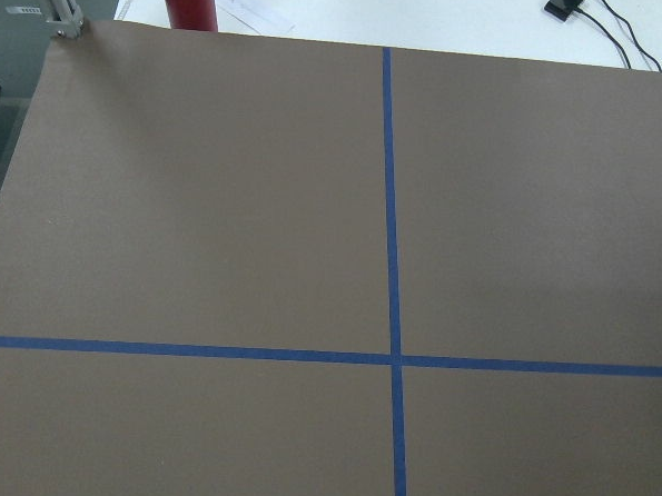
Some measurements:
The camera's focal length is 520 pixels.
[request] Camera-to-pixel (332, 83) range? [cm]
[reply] ~62.4 cm
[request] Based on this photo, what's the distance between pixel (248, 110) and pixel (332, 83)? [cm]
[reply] ~10.7 cm
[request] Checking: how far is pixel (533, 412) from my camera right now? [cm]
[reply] ~47.4 cm
